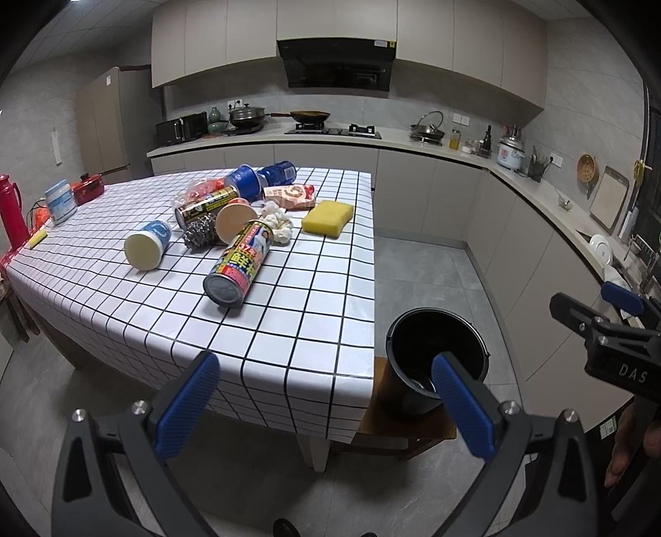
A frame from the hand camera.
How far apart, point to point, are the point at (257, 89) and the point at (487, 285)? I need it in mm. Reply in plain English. The estimated distance from the point at (487, 285) to the point at (257, 89) is 2565 mm.
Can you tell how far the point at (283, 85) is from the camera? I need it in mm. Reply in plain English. The estimated depth of the point at (283, 85) from the camera is 1760 mm.
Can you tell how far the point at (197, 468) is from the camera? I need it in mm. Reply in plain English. The scene depth at the point at (197, 468) is 752 mm.
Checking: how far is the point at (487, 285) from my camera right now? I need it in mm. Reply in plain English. From the lens, the point at (487, 285) is about 1540 mm away.
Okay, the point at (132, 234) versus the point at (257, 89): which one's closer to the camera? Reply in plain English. The point at (132, 234) and the point at (257, 89) differ in depth, and the closer of them is the point at (132, 234).
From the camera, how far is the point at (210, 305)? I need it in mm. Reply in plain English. From the lens, the point at (210, 305) is about 297 mm away.
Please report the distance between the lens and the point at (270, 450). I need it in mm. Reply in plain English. From where the picture was taken, the point at (270, 450) is about 861 mm away.
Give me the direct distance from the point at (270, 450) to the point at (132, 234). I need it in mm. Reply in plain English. As the crow flies, the point at (270, 450) to the point at (132, 234) is 956 mm.
